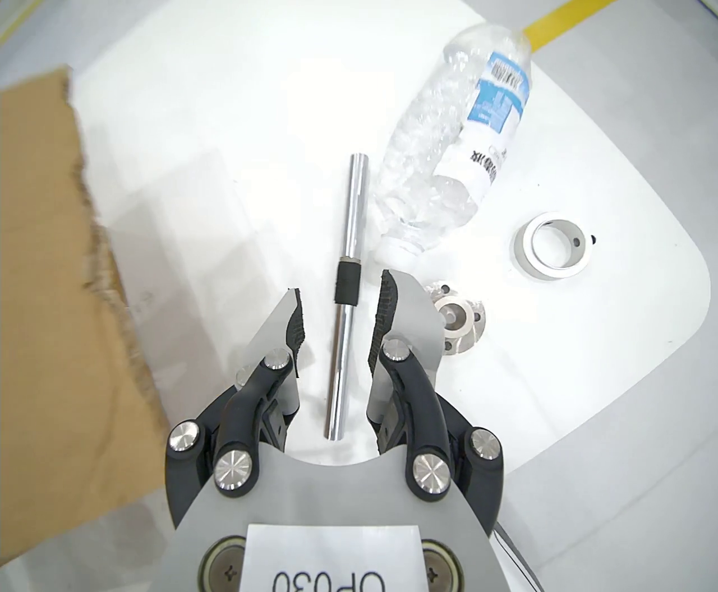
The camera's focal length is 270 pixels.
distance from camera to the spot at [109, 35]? 118.1 cm
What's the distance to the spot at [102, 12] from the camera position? 122.2 cm
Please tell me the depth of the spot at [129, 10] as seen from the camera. 118.4 cm
